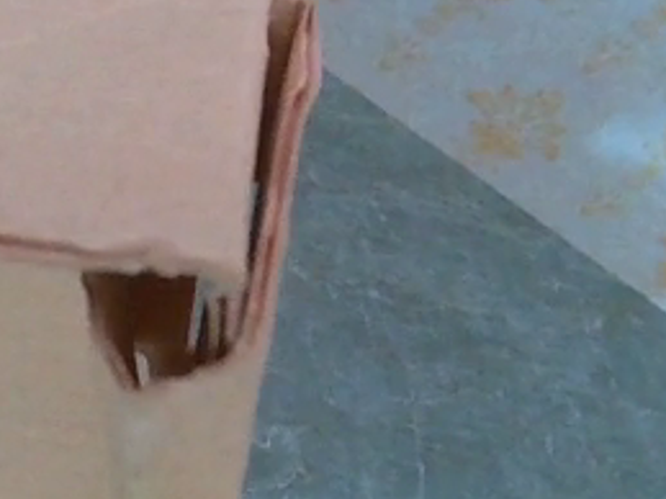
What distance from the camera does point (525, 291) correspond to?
53.0 centimetres

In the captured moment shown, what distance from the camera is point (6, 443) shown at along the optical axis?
13.3 cm

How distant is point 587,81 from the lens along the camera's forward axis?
1.666 feet

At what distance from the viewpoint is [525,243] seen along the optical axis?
553 mm

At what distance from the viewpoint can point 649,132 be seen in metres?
0.527

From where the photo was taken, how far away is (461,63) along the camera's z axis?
50.5 cm

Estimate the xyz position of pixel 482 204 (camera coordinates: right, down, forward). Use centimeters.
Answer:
(7.5, -2.3, 54.3)

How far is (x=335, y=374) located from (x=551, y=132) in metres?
0.197

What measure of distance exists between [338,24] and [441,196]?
3.99 inches

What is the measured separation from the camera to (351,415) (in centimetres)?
40.3

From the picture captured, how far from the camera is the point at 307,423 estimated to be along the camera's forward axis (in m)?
0.385

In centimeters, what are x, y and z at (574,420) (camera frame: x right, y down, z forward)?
(11.3, 8.2, 50.3)

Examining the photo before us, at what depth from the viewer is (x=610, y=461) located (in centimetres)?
50.6

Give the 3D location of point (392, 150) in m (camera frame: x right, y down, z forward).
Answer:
(0.028, -0.049, 0.513)
